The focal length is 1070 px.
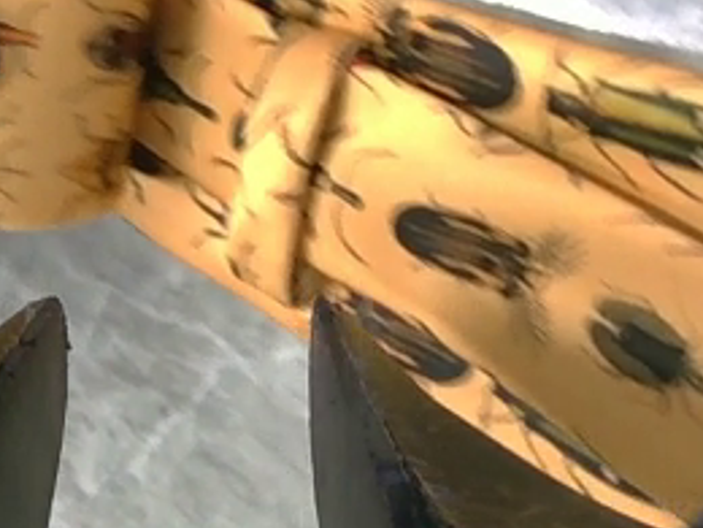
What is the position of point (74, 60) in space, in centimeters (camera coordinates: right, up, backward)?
(-4.7, 3.4, -17.3)

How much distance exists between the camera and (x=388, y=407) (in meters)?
0.105

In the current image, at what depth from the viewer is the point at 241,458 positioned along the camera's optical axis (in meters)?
0.220

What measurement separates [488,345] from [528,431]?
0.014 metres

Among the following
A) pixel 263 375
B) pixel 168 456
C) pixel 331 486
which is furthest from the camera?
pixel 168 456

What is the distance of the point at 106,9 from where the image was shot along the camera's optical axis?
0.173 meters

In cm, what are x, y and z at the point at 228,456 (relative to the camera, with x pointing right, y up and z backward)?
(-2.6, -4.0, -22.2)

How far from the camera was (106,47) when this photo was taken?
0.177 m

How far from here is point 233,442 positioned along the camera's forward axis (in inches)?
8.64

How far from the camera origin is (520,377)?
16.0 centimetres

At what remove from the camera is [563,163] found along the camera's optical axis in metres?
0.151

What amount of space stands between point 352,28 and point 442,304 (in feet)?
0.147

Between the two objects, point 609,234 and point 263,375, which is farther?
point 263,375

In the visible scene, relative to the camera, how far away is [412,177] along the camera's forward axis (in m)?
0.161

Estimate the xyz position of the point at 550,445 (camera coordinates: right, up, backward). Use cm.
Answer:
(2.8, -2.6, -16.2)

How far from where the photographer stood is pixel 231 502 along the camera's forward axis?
225mm

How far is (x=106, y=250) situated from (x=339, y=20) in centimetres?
8.7

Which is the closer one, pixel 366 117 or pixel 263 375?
pixel 366 117

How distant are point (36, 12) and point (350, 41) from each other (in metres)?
0.051

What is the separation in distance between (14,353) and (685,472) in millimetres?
89

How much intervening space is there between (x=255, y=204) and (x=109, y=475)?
10.6 centimetres

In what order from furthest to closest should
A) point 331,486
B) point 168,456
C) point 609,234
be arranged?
point 168,456 → point 609,234 → point 331,486
